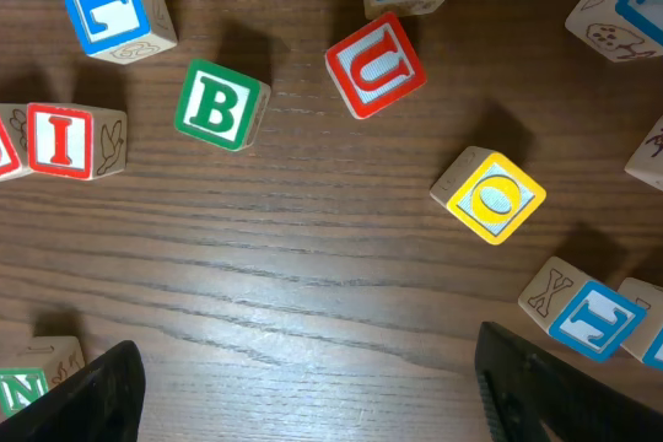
Compared with the jaws, is the red-framed cube at (75,133) on the left or the right?
=> left
Compared with the jaws, is the yellow-faced cube at (488,192) on the left or the right?
=> right
Question for the scene: gripper goes 2 inches ahead in its facing direction — is the yellow-faced cube at (488,192) still beyond it? True or false?
=> True
How far must you still advance to be level with the red-framed cube at (75,133)? Measure in inches.
=> 3.8
